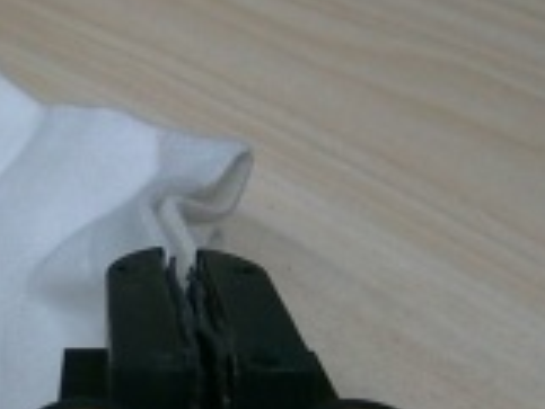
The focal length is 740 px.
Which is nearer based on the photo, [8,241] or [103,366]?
[103,366]

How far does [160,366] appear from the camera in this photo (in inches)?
2.98

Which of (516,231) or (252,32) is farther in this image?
(252,32)

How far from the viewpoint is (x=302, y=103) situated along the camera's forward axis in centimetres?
21.3

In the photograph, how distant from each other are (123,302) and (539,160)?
146 millimetres

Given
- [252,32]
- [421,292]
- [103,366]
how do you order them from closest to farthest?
[103,366]
[421,292]
[252,32]

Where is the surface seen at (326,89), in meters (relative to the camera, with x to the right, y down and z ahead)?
(0.014, -0.032, 0.216)

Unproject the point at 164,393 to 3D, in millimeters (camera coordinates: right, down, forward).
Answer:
(-11, 20, 76)

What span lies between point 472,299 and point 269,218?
51mm

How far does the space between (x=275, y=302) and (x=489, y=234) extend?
112 mm

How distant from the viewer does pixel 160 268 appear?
3.81 inches

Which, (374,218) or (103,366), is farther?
(374,218)

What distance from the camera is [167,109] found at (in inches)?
8.27

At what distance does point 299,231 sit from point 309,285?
15 mm

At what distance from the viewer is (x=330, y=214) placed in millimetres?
192

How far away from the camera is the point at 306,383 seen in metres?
0.077

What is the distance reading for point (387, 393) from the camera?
0.545ft

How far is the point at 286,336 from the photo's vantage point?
83 millimetres

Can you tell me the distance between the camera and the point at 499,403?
0.167 m

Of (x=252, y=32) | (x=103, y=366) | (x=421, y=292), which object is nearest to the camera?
(x=103, y=366)

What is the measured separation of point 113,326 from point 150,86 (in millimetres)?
142

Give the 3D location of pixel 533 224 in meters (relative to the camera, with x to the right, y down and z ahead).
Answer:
(0.061, 0.006, 0.194)

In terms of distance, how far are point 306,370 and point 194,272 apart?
3.3 centimetres
